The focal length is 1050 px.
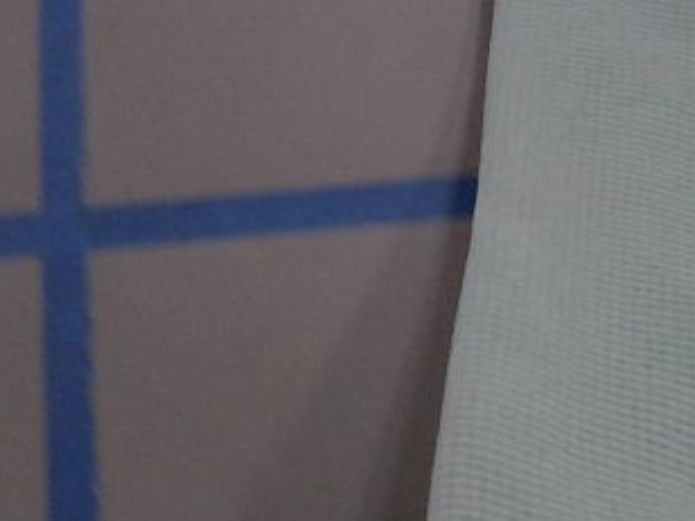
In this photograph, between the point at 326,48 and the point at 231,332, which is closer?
the point at 231,332

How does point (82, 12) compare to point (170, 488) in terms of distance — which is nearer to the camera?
point (170, 488)

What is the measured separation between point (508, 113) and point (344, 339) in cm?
6.8

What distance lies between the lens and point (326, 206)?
24.1cm

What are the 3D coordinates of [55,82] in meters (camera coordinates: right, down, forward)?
(-0.070, -0.043, 0.260)

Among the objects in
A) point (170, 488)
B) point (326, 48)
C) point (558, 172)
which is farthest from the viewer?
point (326, 48)

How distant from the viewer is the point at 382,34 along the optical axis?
0.858 feet

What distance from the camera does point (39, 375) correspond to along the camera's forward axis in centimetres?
22.7

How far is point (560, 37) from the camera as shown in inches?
10.11

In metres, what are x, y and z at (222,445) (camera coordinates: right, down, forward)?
(-0.026, 0.038, 0.218)

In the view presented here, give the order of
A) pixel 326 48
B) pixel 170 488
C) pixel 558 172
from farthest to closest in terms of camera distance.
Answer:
pixel 326 48, pixel 558 172, pixel 170 488

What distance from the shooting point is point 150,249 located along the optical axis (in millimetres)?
239

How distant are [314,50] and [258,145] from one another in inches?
1.17

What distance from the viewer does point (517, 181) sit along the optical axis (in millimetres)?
238

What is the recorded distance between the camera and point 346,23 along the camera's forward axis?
10.40 inches

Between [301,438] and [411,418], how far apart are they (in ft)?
0.077

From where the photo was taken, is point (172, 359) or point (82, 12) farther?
point (82, 12)

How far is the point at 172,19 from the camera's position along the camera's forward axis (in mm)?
267

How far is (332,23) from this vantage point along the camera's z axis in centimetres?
26.4

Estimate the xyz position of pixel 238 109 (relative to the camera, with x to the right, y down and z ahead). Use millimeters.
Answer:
(-26, -36, 254)

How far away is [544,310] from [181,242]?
3.25 inches

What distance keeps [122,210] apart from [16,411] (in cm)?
5.1

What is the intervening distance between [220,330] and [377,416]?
0.130 feet
